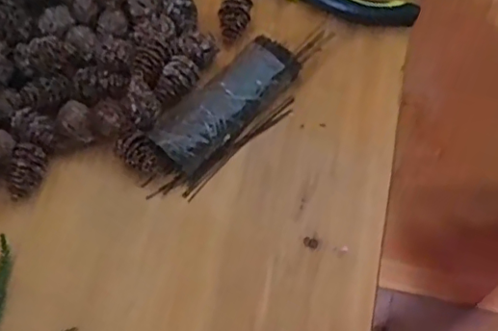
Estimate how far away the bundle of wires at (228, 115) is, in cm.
35.2
